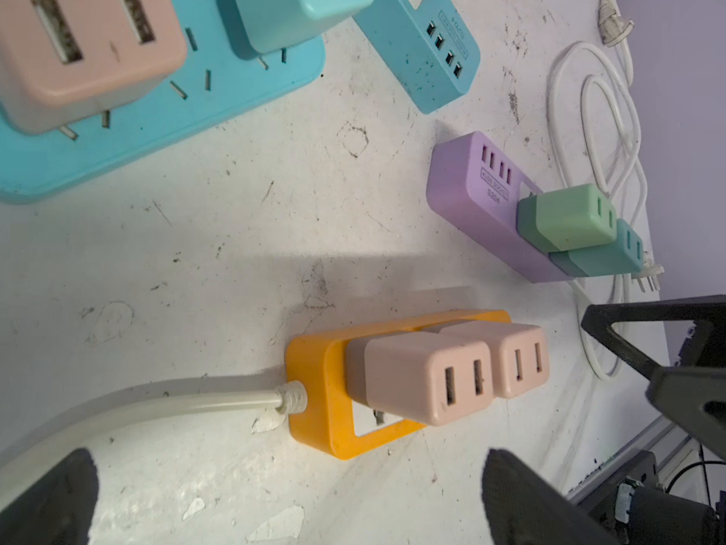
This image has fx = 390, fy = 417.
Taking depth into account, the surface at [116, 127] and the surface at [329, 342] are 12 centimetres apart.
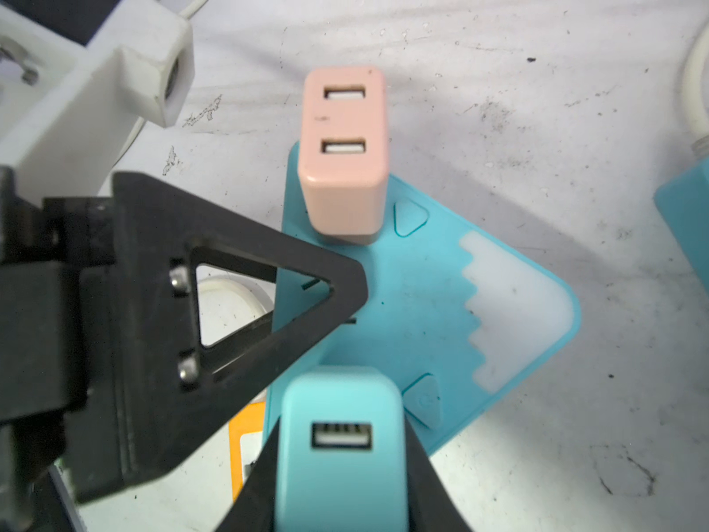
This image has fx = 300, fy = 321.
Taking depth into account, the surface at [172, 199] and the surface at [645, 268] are 21 centimetres apart.
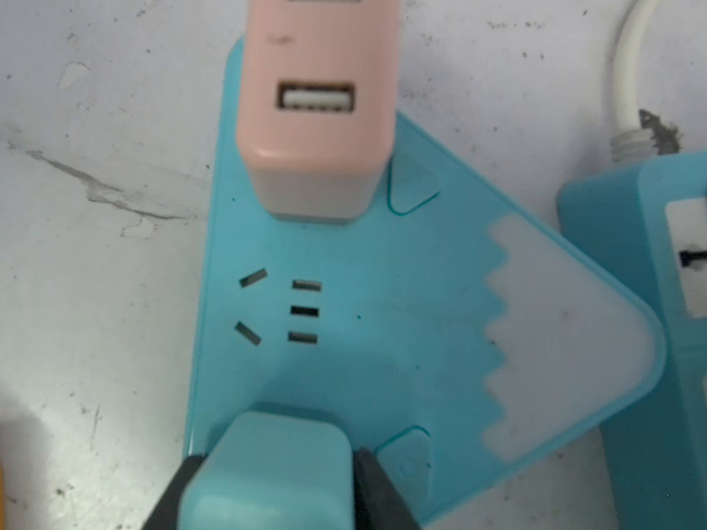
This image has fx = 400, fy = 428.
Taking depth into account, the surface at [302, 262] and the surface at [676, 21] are 20 centimetres apart.
